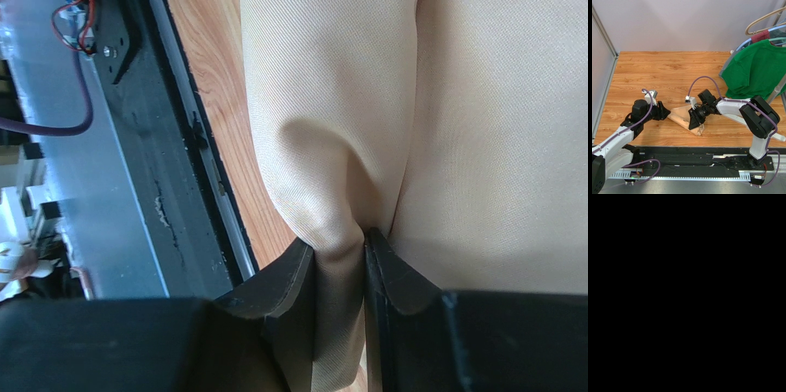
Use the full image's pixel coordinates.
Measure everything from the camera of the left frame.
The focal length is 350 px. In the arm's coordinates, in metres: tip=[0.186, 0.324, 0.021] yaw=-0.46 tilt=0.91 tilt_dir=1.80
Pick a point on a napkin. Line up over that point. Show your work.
Napkin: at (529, 147)
Going straight down, the gripper lands at: (359, 227)
Gap right in the picture ≈ 0.066 m
Gap up in the picture ≈ 0.040 m
Picture right, in the arm's axes = (cos(yaw), sin(yaw)) = (cos(-0.46), sin(-0.46)) = (0.896, -0.444)
Picture up, in the arm's axes = (-sin(yaw), cos(yaw)) = (0.444, 0.896)
Move = gap right × picture right + gap up × picture up = 0.066 × (0.896, -0.444) + 0.040 × (0.444, 0.896) = (0.077, 0.007) m
Target = tip + move = (0.186, 0.324) + (0.077, 0.007) = (0.263, 0.331) m
Distance to move = √(0.077² + 0.007²) = 0.077 m
Lined up to begin with (within 0.02 m)? 0.077 ≥ 0.02, so no
